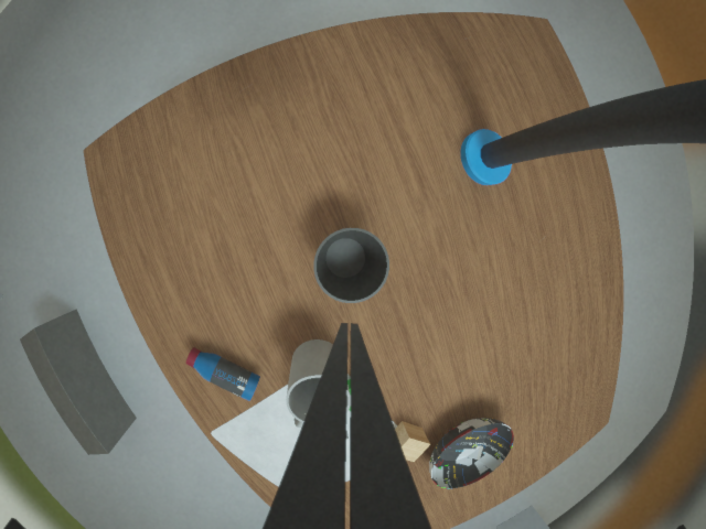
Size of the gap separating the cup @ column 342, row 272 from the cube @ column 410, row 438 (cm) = 27.1
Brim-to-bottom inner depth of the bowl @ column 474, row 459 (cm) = 5.7
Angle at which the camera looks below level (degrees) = 79
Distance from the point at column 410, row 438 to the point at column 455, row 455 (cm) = 18.5
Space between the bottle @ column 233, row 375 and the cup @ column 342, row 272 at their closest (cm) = 18.4
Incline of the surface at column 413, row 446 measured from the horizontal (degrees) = 0
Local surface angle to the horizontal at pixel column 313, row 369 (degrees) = 90
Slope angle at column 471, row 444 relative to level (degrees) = 1
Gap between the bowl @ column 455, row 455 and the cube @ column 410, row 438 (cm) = 2.7
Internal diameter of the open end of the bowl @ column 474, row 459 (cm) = 18.1
